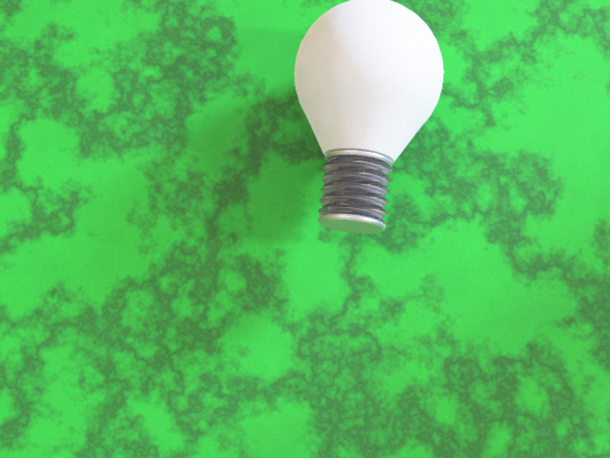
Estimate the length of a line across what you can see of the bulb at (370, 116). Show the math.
True span ≈ 4.4 cm
Edge pixels: (307, 116), (428, 116)
Apparent span = 428 - 307 = 121 px
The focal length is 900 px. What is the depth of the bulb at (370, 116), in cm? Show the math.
Distance = focal length * true span / apparent span = 900 * 4.4 / 121 = 32.7 cm
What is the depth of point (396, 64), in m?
0.312
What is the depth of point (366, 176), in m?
0.320
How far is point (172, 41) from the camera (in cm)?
37.0
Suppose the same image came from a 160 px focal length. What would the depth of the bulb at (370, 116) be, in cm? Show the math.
Distance = focal length * true span / apparent span = 160 * 4.4 / 121 = 5.8 cm
